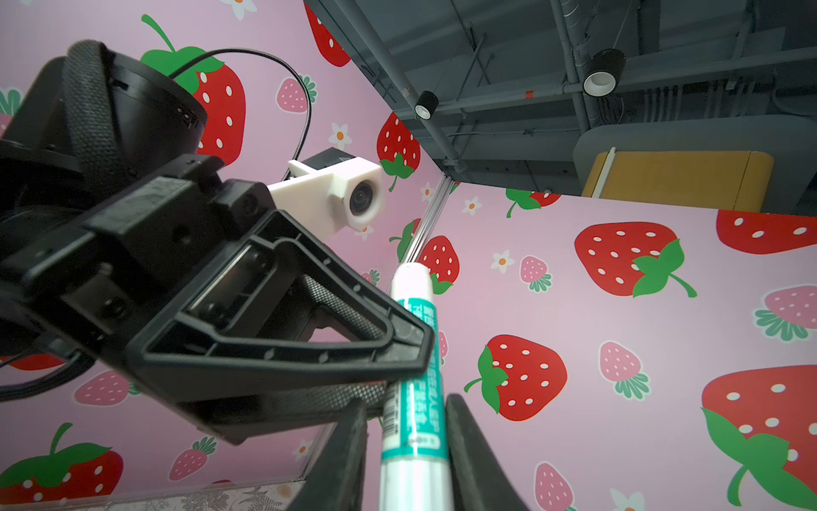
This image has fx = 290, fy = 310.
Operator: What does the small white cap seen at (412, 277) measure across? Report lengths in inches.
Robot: 0.6 in
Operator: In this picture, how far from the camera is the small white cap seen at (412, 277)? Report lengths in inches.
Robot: 4.5 in
